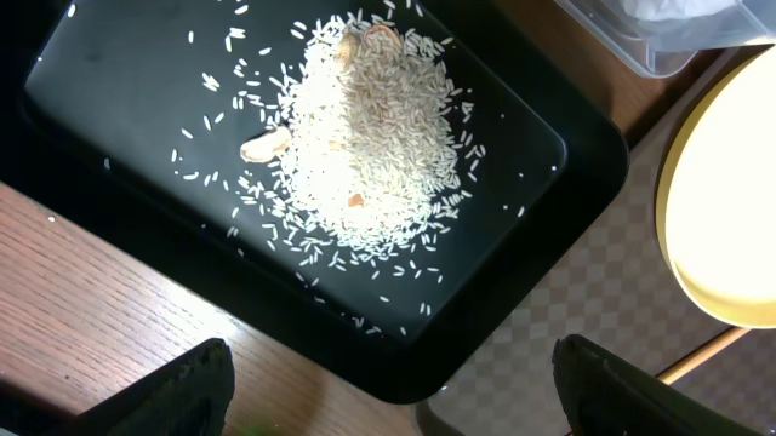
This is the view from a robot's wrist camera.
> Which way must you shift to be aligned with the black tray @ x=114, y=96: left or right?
Left
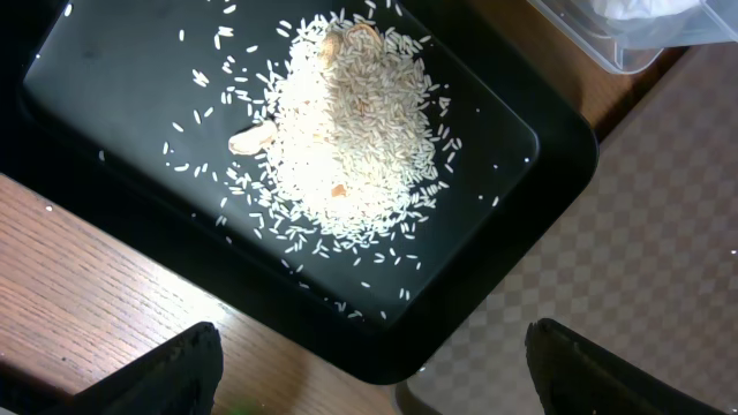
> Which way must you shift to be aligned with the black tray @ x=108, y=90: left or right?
Left
